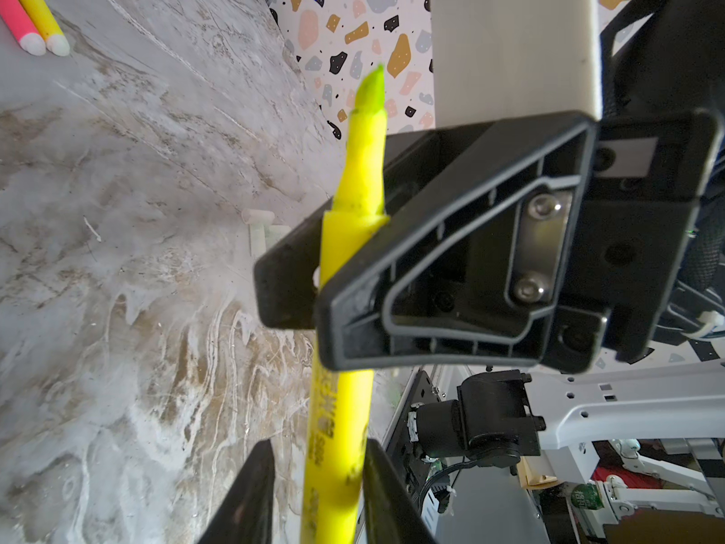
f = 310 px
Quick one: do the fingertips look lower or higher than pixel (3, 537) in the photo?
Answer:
Higher.
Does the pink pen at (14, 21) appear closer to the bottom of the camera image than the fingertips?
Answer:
No.
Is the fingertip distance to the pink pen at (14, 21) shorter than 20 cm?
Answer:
no
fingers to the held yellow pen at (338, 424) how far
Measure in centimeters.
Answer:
About 2.6 cm.
